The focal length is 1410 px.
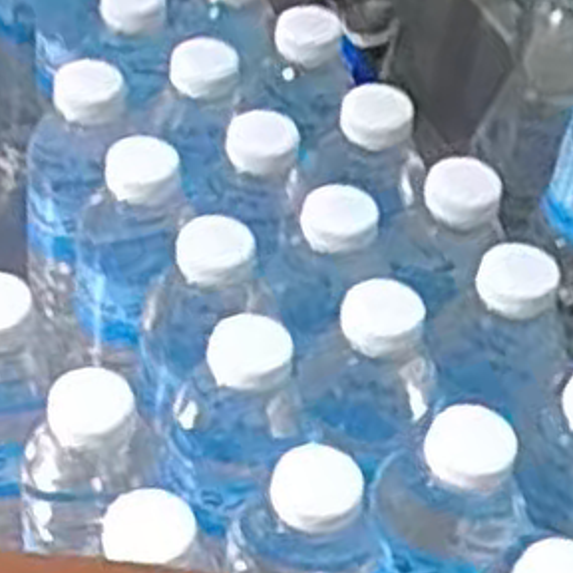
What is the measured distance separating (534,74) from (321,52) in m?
0.117

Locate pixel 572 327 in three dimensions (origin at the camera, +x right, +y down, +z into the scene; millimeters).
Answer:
(124, 18, 630)

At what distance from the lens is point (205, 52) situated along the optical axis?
66.9 centimetres

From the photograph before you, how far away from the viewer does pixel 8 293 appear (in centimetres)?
53.3

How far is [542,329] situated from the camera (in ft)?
2.051

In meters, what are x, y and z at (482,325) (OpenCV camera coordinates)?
(0.081, 0.016, 0.595)

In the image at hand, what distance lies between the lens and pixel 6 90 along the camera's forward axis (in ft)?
2.754

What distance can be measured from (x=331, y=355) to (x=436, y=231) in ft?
0.252

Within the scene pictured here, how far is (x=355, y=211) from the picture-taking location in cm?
59.3

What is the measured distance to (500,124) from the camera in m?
0.744

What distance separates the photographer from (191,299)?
22.66 inches

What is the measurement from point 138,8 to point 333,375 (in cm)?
23.4

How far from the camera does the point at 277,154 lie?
0.630 metres

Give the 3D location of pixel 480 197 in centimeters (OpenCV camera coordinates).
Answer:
(8.2, -3.7, 61.8)

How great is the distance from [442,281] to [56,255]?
0.185 meters

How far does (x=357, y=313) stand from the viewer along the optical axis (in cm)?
55.1

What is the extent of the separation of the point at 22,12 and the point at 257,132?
22.7 cm
